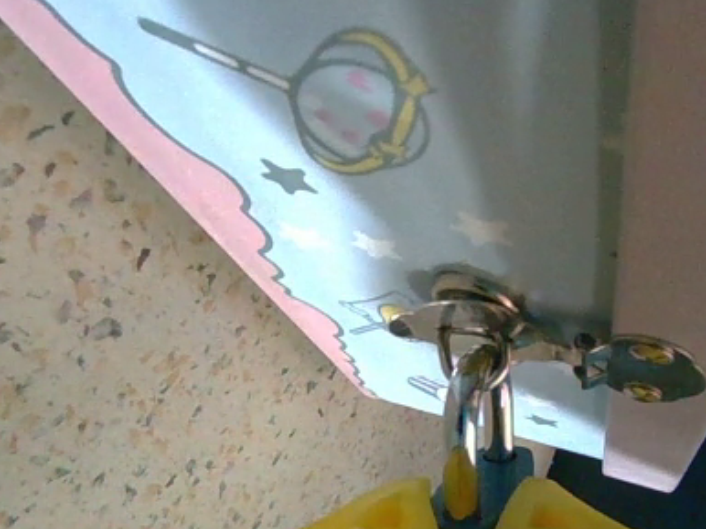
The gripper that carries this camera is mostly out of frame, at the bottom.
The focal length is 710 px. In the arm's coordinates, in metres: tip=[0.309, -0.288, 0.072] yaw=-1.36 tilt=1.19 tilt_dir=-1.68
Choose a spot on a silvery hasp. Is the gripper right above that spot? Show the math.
Silvery hasp: pixel (474, 304)
Where the gripper would land: (111, 375)
Error right in the image ≈ 0.015 m
Error up in the image ≈ 0.024 m
Image right, in the arm's axes = (cos(yaw), sin(yaw)) = (cos(-1.36), sin(-1.36)) = (0.209, -0.978)
Image up, in the arm's axes = (-sin(yaw), cos(yaw)) = (0.978, 0.209)
Move = error right · image right + error up · image up = 0.015 · (0.209, -0.978) + 0.024 · (0.978, 0.209) = (0.027, -0.010) m
New position = tip + move = (0.309, -0.288) + (0.027, -0.010) = (0.336, -0.298) m
Distance to move = √(0.027² + (-0.010)²) = 0.029 m
Lined up (within 0.02 m)? 0.029 ≥ 0.02, so no
